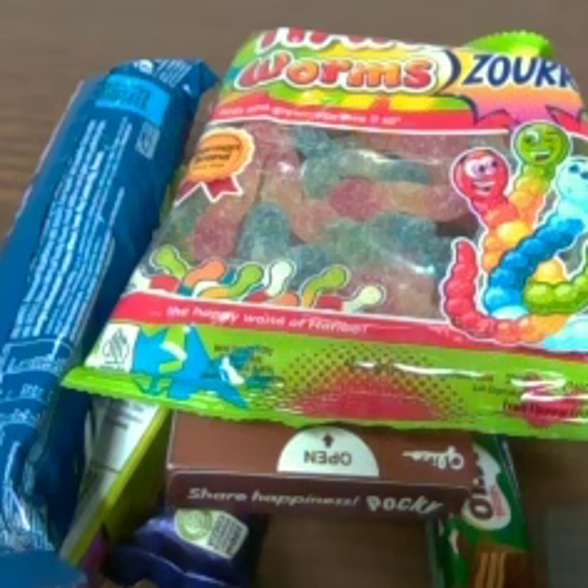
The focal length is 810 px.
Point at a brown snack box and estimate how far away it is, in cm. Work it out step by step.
Pixel: (245, 467)
Edge pixels: (167, 460), (473, 479)
Size in the image = √((473 - 167)² + (479 - 460)²) = 307 px
Real size ≈ 7.4 cm
Distance = focal length × real size / size in the image = 810 × 7.4 / 307 = 19.5 cm
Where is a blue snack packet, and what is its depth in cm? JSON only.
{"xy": [6, 424], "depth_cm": 18.3}
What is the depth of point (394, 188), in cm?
23.1
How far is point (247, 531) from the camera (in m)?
0.21
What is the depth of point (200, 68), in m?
0.29
